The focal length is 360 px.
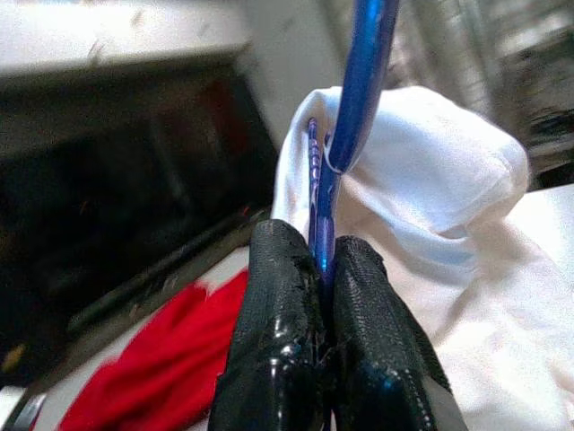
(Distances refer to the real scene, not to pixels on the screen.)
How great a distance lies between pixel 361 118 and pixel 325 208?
0.086ft

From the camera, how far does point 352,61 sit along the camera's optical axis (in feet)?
0.227

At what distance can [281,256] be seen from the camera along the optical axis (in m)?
0.075

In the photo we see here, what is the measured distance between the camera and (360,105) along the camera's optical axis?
0.220 ft

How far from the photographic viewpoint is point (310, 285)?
0.068 metres

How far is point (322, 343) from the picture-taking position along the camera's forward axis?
0.203 ft

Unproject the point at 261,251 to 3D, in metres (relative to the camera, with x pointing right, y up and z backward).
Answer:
(-0.006, -0.008, -0.079)

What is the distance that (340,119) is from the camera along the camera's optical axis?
72 mm

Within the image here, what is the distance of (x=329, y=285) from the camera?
3.12 inches

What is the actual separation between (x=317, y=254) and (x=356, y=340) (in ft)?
0.093

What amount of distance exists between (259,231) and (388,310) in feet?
0.117

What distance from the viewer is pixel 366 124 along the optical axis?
70mm

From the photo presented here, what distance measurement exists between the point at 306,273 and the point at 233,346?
19mm

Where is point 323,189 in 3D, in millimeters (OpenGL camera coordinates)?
(8, 6, -86)

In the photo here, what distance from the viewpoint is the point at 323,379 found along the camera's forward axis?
0.199 feet

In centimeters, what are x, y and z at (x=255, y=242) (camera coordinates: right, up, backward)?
(-0.8, -0.6, -8.4)
